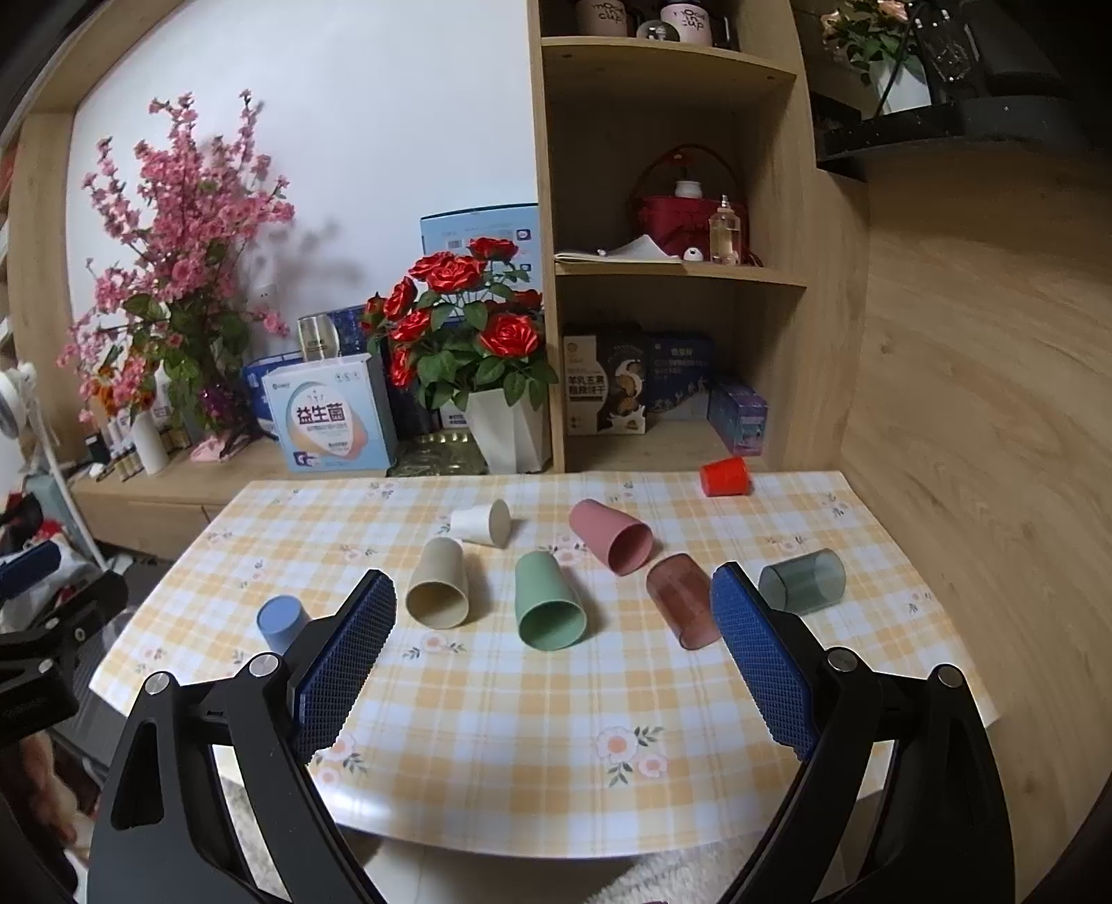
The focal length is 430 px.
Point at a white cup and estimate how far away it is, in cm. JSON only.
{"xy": [484, 526], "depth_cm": 55.1}
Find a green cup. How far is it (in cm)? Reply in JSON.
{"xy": [557, 626], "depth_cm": 45.0}
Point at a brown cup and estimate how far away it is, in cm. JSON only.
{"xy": [677, 585], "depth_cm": 42.2}
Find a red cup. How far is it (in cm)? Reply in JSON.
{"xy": [723, 478], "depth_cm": 64.1}
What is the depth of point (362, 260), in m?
0.919
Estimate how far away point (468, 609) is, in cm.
44.9
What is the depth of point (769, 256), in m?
0.673
